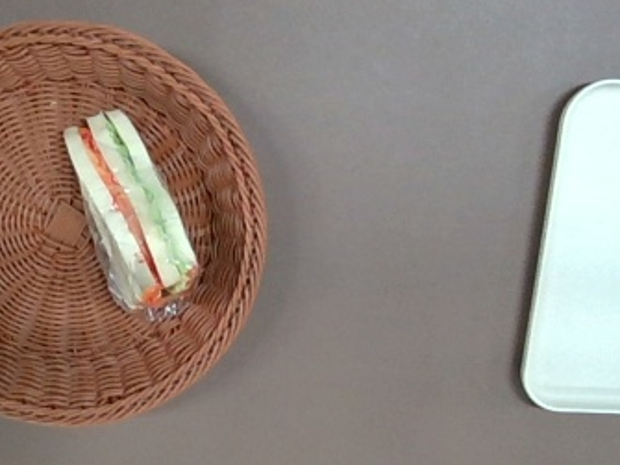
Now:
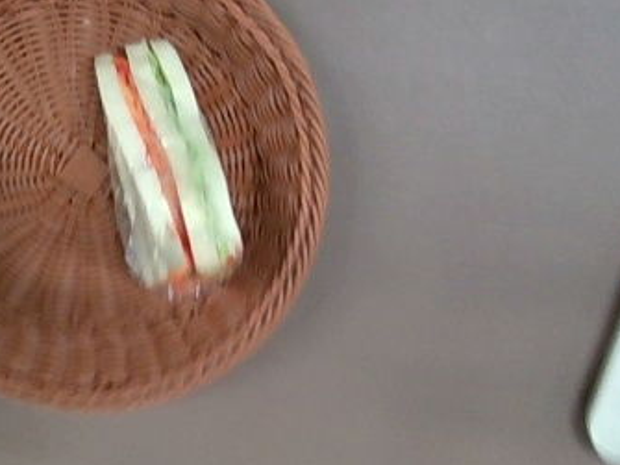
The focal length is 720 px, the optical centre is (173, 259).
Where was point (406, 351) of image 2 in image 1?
[359, 339]
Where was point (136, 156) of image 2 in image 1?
[105, 204]
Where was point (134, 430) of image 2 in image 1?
[138, 441]
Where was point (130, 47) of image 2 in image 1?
[90, 118]
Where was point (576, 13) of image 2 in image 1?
[447, 44]
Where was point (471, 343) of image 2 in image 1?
[412, 325]
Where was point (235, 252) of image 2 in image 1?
[193, 269]
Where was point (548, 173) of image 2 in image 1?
[449, 174]
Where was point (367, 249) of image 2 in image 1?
[311, 257]
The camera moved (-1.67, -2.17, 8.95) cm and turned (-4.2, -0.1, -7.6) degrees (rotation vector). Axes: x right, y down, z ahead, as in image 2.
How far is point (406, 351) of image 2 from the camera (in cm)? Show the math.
Same point in image 1: (359, 339)
Lens distortion: small
Corrected for the turn = (359, 339) rotated by (4.2, 0.1, 7.6) degrees = (350, 310)
Shift in x = 350 - 406 = -56 px
Pixels from centre = 350 - 173 = 177 px
Depth = (focal length * move right - pixels from centre * move ahead) / shift = (720 * (-1.67) - 177 * 8.95) / (-56) = (-1202.4 - 1584.15) / (-56) = -2786.55 / (-56) = 49.8 cm
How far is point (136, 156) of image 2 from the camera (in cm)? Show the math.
Same point in image 1: (105, 204)
Lens distortion: small
Corrected for the turn = (105, 204) rotated by (4.2, 0.1, 7.6) degrees = (117, 142)
Shift in x = 117 - 136 = -19 px
Pixels from centre = 117 - 173 = -56 px
Depth = (focal length * move right - pixels from centre * move ahead) / shift = (720 * (-1.67) - (-56) * 8.95) / (-19) = (-1202.4 - (-501.2)) / (-19) = -701.2 / (-19) = 36.9 cm
